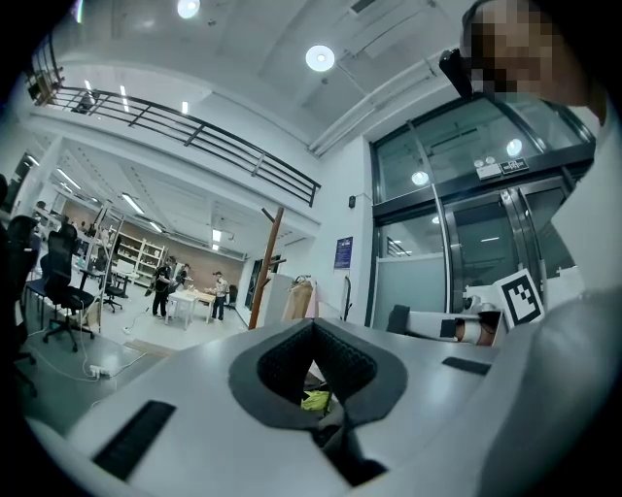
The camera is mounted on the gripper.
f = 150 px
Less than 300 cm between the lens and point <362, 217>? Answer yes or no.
Yes.
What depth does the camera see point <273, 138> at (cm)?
Approximately 287.1 cm.
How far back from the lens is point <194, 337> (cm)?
Approximately 253.6 cm.
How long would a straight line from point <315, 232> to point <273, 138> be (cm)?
Approximately 242.7 cm.
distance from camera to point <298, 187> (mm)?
Approximately 2998 mm.
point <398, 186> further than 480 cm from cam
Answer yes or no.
No.
